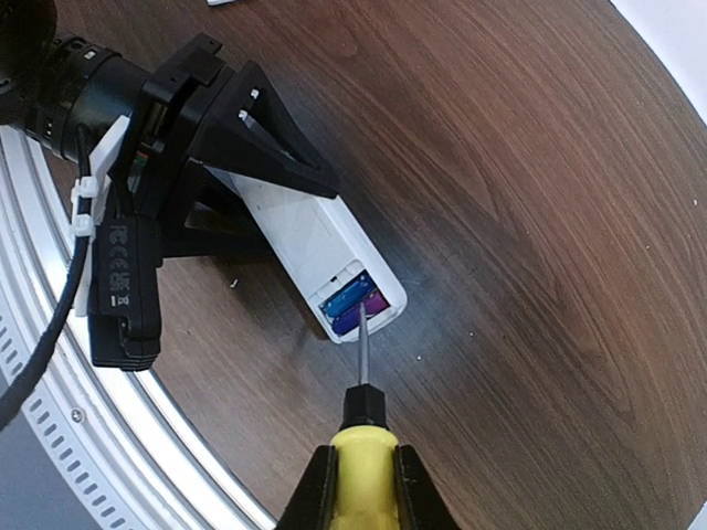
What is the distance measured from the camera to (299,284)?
0.207 meters

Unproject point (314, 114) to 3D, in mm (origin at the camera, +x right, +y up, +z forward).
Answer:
(-34, 113, 270)

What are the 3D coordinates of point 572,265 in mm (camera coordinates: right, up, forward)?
(179, -2, 280)

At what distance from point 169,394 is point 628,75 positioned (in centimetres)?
57.5

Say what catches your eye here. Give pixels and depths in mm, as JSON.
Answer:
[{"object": "screwdriver", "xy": [365, 435], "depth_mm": 88}]

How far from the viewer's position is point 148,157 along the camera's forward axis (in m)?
0.133

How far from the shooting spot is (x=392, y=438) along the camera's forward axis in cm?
9.0

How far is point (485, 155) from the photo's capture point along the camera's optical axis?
0.284 metres

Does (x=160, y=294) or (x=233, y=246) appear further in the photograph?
(x=160, y=294)

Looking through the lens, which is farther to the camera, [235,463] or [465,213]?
[465,213]

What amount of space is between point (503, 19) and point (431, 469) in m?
0.427

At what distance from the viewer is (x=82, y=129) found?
122 millimetres

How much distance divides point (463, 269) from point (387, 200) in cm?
7.5

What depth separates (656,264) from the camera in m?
0.297

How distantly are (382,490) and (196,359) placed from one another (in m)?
0.196

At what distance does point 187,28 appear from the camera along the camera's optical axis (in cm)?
27.0

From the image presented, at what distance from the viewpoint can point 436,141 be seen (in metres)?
0.280

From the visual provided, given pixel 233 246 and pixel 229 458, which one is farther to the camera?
pixel 229 458
